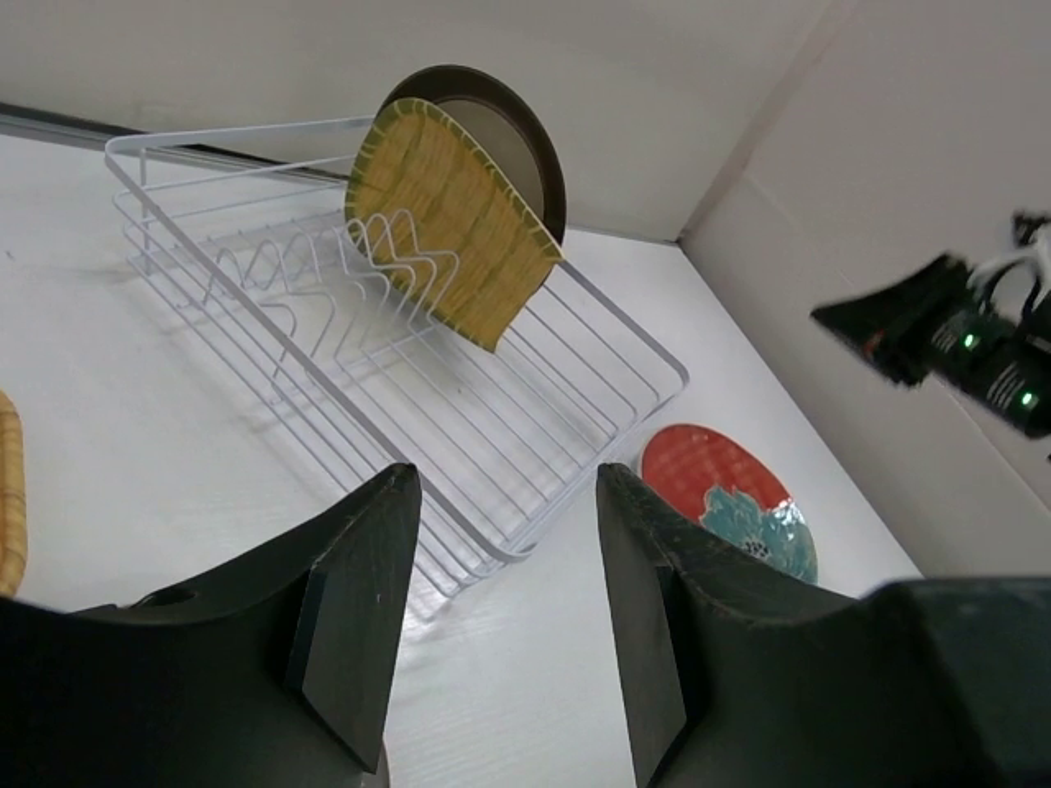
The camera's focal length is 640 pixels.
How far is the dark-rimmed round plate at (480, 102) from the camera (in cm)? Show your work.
True size: about 15.8 cm
Edge pixels: (414, 74), (564, 189)
Apparent size = sqrt((564 - 414)^2 + (189 - 74)^2) = 189 px
Distance = focal length * true size / apparent size = 640 * 15.8 / 189 = 53.5 cm
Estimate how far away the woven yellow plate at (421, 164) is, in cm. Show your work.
True size: about 20.0 cm
Edge pixels: (364, 141), (524, 302)
Apparent size = sqrt((524 - 364)^2 + (302 - 141)^2) = 227 px
Distance = focal length * true size / apparent size = 640 * 20.0 / 227 = 56.4 cm
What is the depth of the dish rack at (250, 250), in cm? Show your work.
True size: about 46.8 cm
Edge pixels: (212, 131), (574, 493)
Apparent size = sqrt((574 - 212)^2 + (493 - 131)^2) = 512 px
Distance = focal length * true size / apparent size = 640 * 46.8 / 512 = 58.5 cm
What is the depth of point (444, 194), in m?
0.545
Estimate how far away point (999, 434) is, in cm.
74.1
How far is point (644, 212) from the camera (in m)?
1.001
